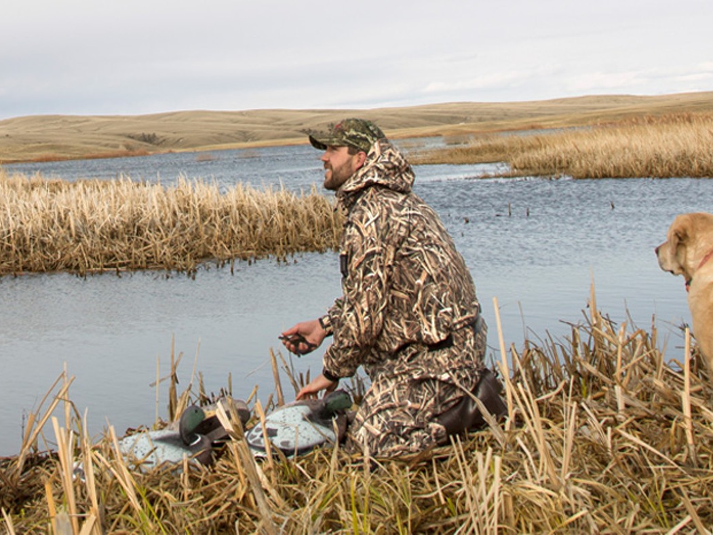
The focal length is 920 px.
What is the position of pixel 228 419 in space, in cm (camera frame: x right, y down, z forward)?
(-51, 60, 363)

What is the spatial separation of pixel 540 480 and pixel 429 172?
32920 mm

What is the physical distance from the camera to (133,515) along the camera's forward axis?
3670 mm

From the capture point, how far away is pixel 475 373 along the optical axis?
150 inches

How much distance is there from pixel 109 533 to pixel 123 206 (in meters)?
11.4

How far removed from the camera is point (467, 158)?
39.9m

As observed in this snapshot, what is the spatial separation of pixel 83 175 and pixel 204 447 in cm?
4522

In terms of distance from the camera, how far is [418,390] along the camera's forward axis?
374cm

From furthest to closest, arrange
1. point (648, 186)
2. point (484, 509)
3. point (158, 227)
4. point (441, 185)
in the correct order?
point (441, 185)
point (648, 186)
point (158, 227)
point (484, 509)

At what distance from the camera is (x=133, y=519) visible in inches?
141

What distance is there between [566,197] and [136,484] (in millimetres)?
18670

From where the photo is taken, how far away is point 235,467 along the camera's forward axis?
3.83 metres

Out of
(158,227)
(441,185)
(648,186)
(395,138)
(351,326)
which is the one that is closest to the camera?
(351,326)

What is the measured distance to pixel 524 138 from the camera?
39169 mm

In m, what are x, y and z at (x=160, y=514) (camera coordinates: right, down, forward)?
(-0.80, 1.01, 3.76)

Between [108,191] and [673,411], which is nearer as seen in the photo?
[673,411]

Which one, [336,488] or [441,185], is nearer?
[336,488]

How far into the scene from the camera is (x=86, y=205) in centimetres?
1437

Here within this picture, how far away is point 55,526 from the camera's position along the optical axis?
272 centimetres

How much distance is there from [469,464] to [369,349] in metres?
0.63

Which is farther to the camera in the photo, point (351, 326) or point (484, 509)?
point (351, 326)

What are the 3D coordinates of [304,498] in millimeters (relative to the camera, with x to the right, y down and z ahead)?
(-205, 919, 3664)

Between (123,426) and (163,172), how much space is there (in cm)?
4381
